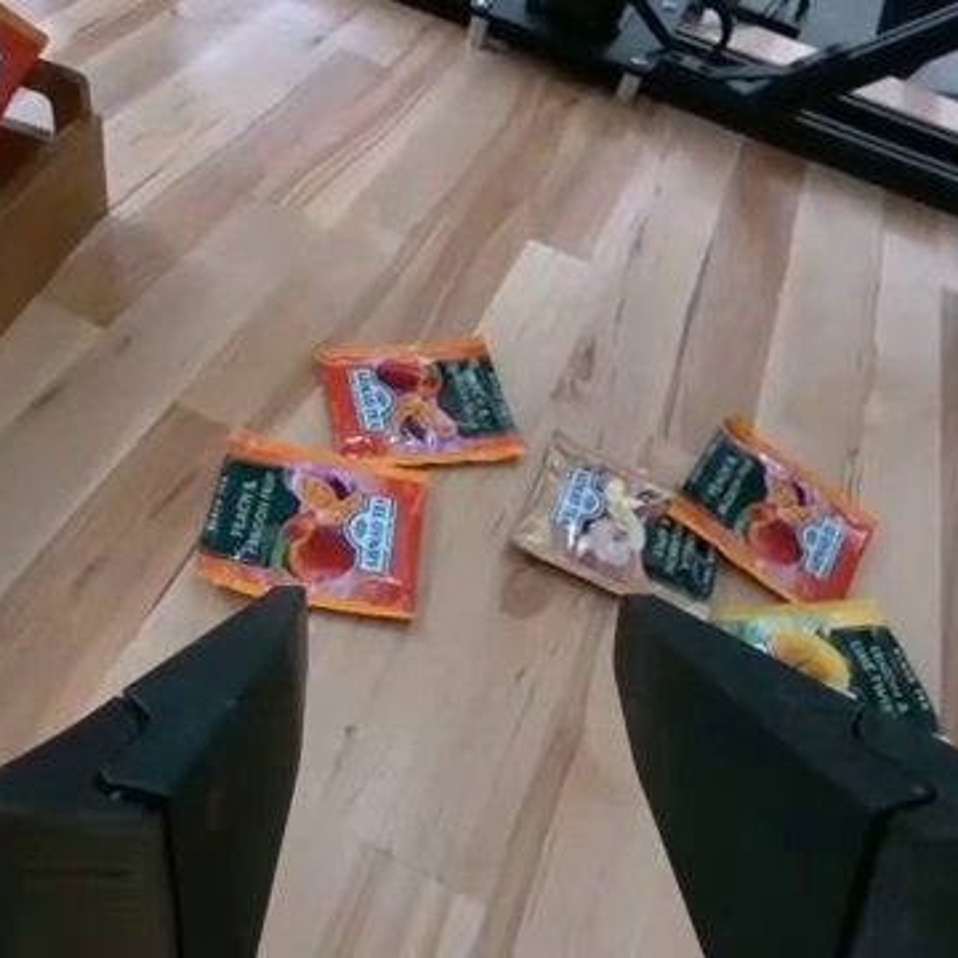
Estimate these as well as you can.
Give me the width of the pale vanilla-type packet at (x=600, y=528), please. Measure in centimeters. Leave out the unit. 7.6
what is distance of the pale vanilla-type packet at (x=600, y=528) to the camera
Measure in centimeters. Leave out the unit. 32.7
